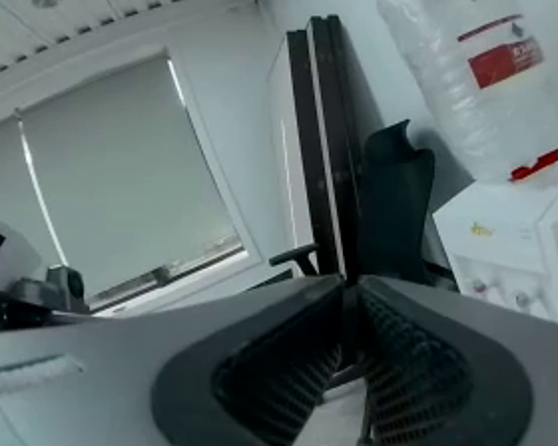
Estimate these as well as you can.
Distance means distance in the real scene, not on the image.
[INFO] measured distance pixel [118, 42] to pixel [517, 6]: 3.00 m.
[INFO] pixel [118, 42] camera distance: 2.33 m.
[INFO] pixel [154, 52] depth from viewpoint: 2.48 m.
